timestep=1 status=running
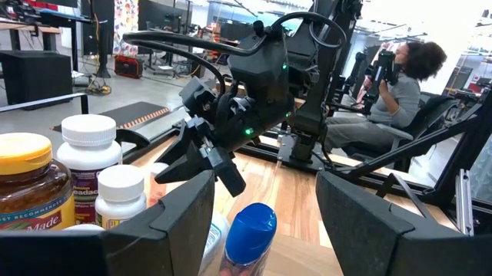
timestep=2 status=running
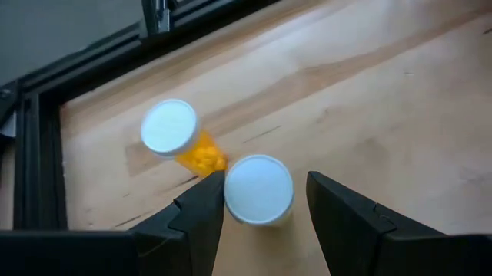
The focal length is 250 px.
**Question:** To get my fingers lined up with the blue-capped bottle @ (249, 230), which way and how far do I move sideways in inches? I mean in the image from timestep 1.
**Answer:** 0.3 inches to the left

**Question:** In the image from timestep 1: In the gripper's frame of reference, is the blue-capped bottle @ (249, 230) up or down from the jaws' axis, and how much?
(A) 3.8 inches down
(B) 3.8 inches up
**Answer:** A

